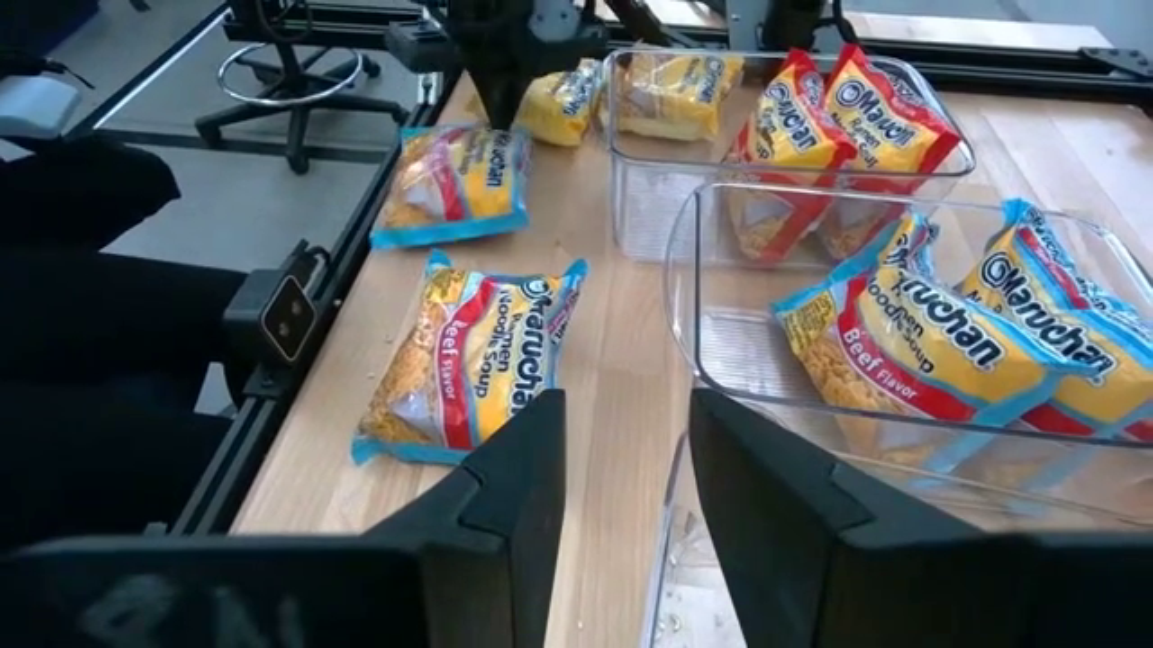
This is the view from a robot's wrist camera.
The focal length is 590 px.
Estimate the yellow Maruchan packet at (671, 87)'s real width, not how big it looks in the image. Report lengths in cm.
10.2 centimetres.
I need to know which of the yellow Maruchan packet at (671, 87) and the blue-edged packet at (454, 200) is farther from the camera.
The yellow Maruchan packet.
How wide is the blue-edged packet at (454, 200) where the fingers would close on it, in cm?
10.8 centimetres.
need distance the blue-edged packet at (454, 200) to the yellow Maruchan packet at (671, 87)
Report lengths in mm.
250 millimetres.
